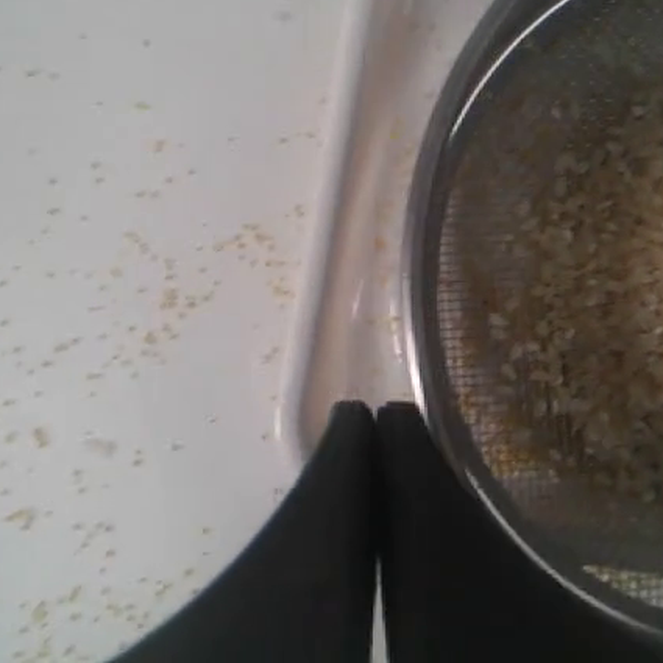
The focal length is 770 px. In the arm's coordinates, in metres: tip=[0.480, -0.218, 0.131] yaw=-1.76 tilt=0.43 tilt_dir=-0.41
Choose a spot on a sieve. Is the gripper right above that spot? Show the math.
Sieve: at (637, 3)
Going straight down, the gripper lands at: (332, 386)
Offset right in the picture ≈ 0.083 m
Offset up in the picture ≈ 0.109 m
Picture right, in the arm's axes = (cos(yaw), sin(yaw)) = (cos(-1.76), sin(-1.76)) = (-0.188, -0.982)
Picture up, in the arm's axes = (-sin(yaw), cos(yaw)) = (0.982, -0.188)
Move = offset right × picture right + offset up × picture up = 0.083 × (-0.188, -0.982) + 0.109 × (0.982, -0.188) = (0.091, -0.102) m
Target = tip + move = (0.480, -0.218) + (0.091, -0.102) = (0.571, -0.320) m
Length of the move = √(0.091² + (-0.102)²) = 0.137 m
Lined up (within 0.02 m)? 0.137 ≥ 0.02, so no
